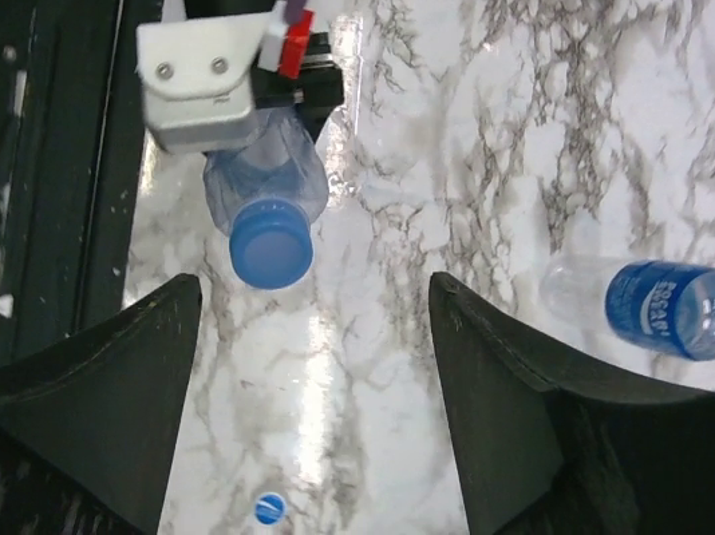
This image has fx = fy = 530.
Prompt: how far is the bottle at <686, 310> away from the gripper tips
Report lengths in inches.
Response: 11.2 inches

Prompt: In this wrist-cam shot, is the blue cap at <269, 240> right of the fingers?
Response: No

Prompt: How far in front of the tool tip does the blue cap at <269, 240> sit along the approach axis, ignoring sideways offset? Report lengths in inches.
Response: 1.6 inches

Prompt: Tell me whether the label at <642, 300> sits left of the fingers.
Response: No

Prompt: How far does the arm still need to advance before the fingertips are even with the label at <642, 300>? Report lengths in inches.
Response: 4.0 inches

